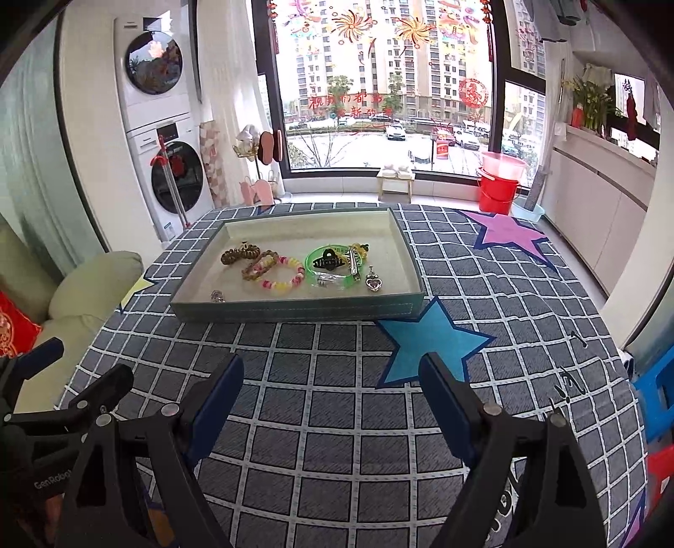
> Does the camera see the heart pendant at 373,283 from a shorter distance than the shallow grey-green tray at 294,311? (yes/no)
No.
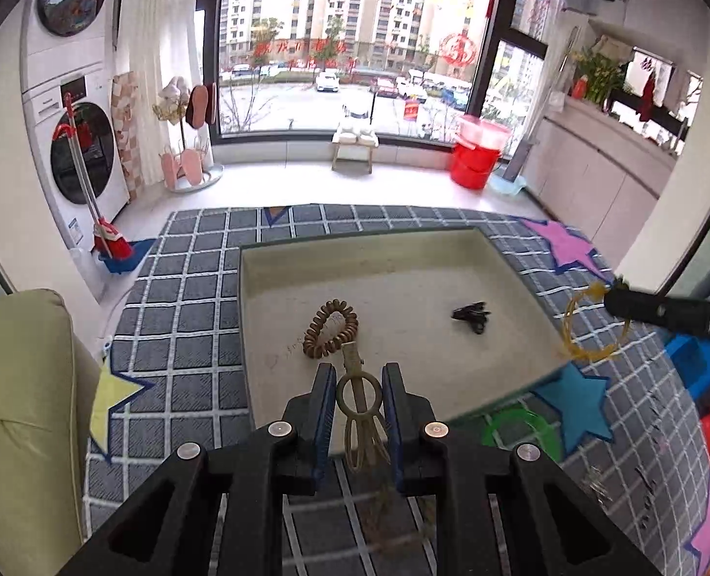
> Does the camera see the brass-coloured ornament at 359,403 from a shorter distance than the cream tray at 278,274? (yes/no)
Yes.
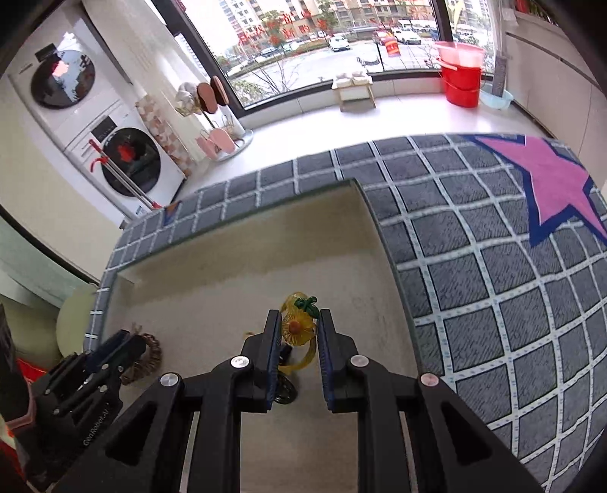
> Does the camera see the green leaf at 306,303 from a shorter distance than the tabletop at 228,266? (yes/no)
Yes.
